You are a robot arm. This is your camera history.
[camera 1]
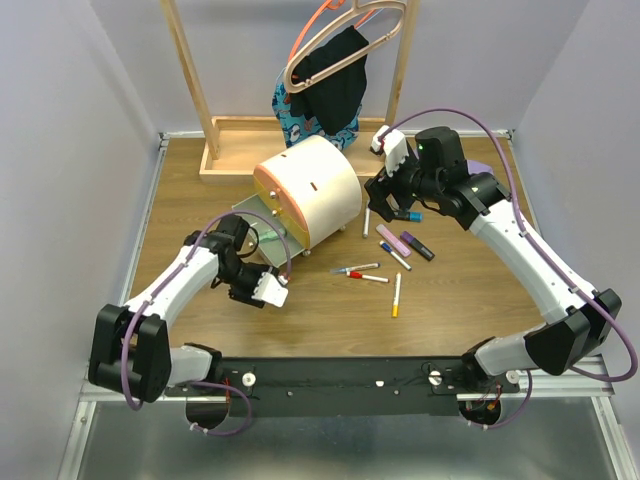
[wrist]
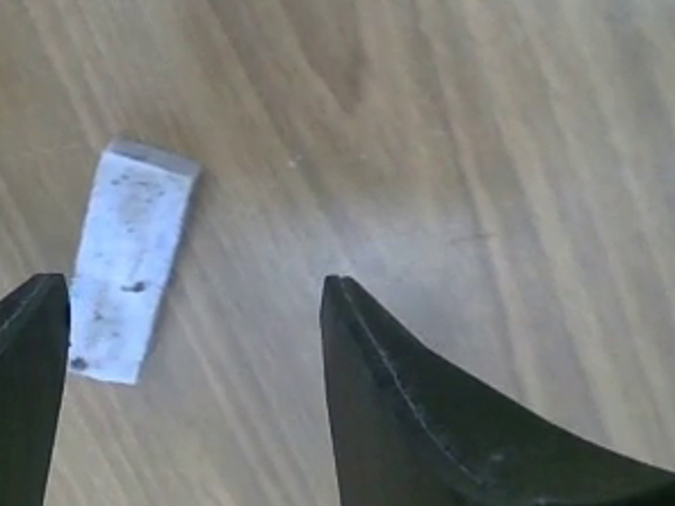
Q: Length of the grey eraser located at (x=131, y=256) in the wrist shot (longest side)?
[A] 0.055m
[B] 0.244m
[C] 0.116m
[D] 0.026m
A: A
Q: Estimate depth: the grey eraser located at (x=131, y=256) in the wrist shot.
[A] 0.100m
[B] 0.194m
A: B
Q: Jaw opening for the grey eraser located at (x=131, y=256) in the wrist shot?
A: 0.021m
